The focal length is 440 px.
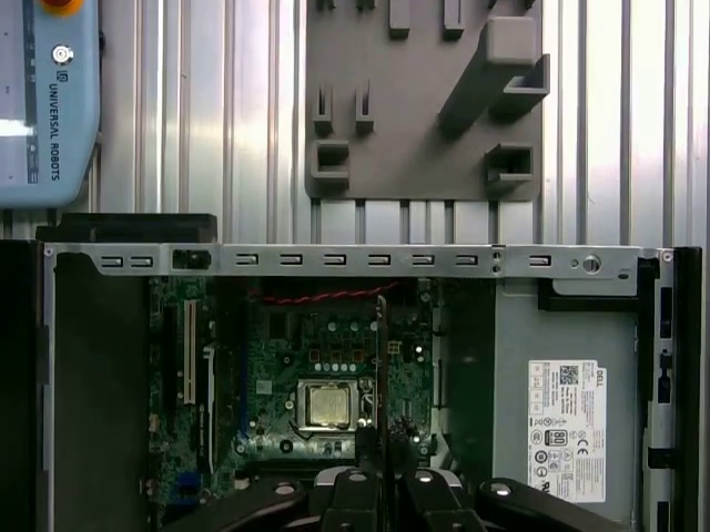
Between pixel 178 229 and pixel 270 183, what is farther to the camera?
pixel 270 183

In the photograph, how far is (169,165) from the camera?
0.388 metres

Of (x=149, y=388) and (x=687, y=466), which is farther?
(x=149, y=388)

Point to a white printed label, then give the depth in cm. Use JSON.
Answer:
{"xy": [566, 426], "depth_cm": 23.6}

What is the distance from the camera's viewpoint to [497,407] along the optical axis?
0.776 ft

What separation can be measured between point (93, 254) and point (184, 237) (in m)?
0.045

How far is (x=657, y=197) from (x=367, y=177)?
26.1cm

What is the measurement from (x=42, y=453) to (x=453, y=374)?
0.870 feet

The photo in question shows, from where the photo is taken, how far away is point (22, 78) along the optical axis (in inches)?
14.11

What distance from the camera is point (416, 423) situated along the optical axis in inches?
14.88

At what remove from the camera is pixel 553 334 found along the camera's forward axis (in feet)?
0.774

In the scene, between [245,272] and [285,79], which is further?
[285,79]

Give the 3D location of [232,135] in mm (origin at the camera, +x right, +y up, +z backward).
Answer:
(-107, 121, -388)

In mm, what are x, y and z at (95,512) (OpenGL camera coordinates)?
(-173, -162, -292)

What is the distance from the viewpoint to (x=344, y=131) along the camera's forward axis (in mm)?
383

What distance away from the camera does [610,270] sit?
22.3cm

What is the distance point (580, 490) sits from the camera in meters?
0.236

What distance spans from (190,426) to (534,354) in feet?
0.950
